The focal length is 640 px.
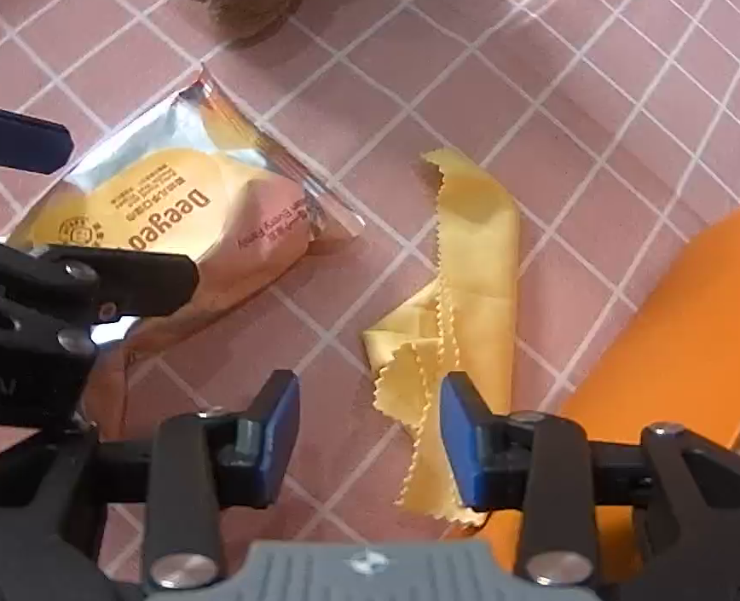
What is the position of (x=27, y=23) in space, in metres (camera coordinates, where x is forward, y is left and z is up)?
(0.234, 0.153, 0.119)

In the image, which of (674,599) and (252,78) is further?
(252,78)

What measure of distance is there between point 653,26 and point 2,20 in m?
0.33

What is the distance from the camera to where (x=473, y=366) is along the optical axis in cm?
21.1

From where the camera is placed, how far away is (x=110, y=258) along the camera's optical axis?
14.5cm

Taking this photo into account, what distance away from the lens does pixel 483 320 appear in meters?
0.22

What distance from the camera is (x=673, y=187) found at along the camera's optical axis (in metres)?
0.27

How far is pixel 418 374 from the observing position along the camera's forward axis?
7.81 inches

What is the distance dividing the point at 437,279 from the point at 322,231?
0.05 m

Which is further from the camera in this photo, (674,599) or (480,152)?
(480,152)

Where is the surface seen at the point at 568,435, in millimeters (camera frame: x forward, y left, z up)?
(105, -34, -24)

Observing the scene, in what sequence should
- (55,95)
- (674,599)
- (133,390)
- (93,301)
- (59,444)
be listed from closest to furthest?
1. (674,599)
2. (59,444)
3. (93,301)
4. (133,390)
5. (55,95)

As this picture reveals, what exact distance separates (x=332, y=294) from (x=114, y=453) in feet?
0.44

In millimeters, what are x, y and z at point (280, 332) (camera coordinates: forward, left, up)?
(220, 31, -11)

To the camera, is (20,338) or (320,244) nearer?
(20,338)

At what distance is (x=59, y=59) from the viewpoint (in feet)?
0.76

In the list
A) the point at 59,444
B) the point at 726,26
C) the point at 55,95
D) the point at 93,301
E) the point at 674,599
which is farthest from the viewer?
the point at 726,26

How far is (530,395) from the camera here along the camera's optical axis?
231 millimetres

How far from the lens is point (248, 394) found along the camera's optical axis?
0.21 m

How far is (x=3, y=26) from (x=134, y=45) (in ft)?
0.22

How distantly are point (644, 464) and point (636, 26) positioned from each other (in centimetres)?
28.1

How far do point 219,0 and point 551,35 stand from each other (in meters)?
0.16

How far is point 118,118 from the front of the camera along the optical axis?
23.0 cm
